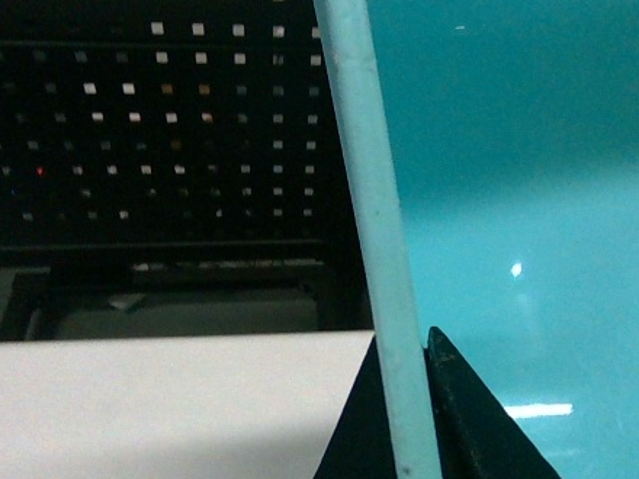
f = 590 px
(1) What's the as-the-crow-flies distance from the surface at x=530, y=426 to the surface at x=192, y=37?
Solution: approx 18.7 in
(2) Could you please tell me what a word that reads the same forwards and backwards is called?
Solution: A palindrome
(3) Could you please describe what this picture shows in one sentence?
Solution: A close-up view shows a glossy turquoise surface with a pale blue edge on the right, a dark panel with rows of small square holes on the upper left, a whitish surface below it, and black pointed shapes at the bottom.
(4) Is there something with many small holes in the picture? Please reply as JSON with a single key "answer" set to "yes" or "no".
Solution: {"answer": "yes"}
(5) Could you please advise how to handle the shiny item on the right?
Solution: Gently, to avoid scratching it.
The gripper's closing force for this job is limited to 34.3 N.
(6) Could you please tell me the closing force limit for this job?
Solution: 34.3 N
